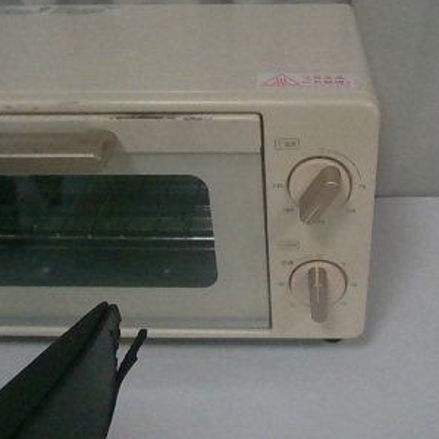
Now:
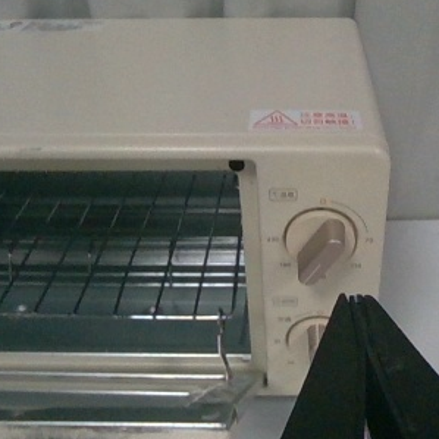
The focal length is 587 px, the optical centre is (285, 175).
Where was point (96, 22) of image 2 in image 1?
[117, 7]
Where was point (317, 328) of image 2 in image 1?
[317, 271]
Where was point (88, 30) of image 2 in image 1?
[110, 13]
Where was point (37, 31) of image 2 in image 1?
[64, 14]
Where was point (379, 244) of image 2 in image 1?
[371, 190]
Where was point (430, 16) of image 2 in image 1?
[420, 3]
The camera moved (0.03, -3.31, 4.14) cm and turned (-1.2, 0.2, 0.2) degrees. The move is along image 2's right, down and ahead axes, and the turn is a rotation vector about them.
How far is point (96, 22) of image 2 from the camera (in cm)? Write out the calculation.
In image 1: (117, 7)
Lens distortion: small
Without the rotation = (117, 7) rotated by (1.2, -0.2, -0.2) degrees = (113, -6)
Disparity in y = -6 - 22 = -28 px
Pixels from centre = -6 - 175 = -181 px
Depth = (focal length · move down - pixels from centre · move ahead) / disparity = (587 · (-3.31) - (-181) · 4.14) / (-28) = (-1942.97 - (-749.34)) / (-28) = -1193.63 / (-28) = 42.6 cm
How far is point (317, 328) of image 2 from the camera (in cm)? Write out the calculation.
In image 1: (317, 271)
Lens distortion: small
Without the rotation = (317, 271) rotated by (1.2, -0.2, -0.2) degrees = (315, 258)
Disparity in y = 258 - 328 = -70 px
Pixels from centre = 258 - 175 = 83 px
Depth = (focal length · move down - pixels from centre · move ahead) / disparity = (587 · (-3.31) - 83 · 4.14) / (-70) = (-1942.97 - 343.62) / (-70) = -2286.59 / (-70) = 32.7 cm
